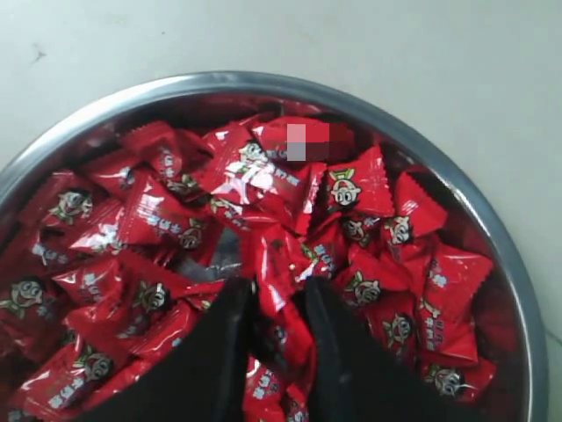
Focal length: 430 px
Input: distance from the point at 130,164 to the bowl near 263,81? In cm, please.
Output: About 6.7 centimetres.
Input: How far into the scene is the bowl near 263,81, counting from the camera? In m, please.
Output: About 0.163 metres.
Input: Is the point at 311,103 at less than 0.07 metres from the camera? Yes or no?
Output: No.
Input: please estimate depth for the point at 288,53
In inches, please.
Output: About 7.8 inches.
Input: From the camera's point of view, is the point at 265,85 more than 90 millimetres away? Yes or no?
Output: Yes.
